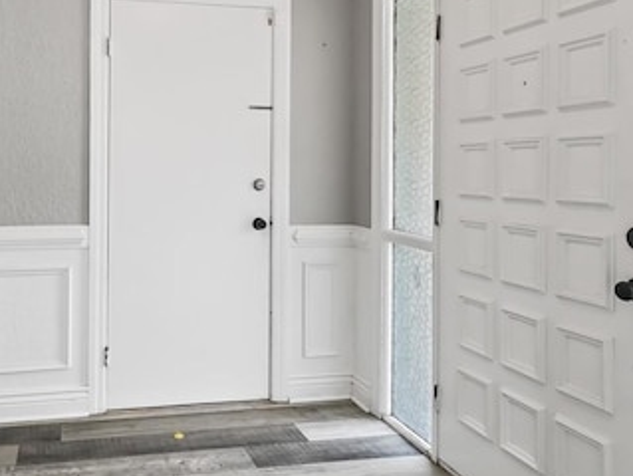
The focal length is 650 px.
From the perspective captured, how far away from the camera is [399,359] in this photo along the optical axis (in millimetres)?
3319

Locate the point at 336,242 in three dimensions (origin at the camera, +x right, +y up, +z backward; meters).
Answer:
(0.09, -0.02, -3.57)

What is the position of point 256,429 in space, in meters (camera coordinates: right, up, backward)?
(-0.30, -0.89, -3.17)

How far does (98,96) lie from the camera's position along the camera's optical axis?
9.85ft

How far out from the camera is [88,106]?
3.00 metres

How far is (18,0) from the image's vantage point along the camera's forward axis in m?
2.82

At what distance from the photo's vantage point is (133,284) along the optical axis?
3.19 metres

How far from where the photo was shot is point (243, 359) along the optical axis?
3456 millimetres

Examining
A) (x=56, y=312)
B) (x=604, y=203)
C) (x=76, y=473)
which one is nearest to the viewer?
(x=604, y=203)

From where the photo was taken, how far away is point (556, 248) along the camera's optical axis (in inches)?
88.7

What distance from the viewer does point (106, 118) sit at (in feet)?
9.97

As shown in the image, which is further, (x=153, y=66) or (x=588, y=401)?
(x=153, y=66)

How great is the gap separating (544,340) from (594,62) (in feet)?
2.91

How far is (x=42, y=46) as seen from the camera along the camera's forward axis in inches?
114

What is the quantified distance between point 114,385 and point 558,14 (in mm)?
2506

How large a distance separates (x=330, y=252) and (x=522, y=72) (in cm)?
153

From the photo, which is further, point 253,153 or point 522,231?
point 253,153

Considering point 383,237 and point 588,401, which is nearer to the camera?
point 588,401

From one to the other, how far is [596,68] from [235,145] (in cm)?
176

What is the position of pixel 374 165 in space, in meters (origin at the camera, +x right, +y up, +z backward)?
(0.27, 0.37, -3.32)

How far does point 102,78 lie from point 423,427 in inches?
86.5

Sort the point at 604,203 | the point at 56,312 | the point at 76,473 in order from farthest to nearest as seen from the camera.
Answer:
the point at 56,312 > the point at 76,473 > the point at 604,203

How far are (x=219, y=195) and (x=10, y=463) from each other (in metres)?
1.55
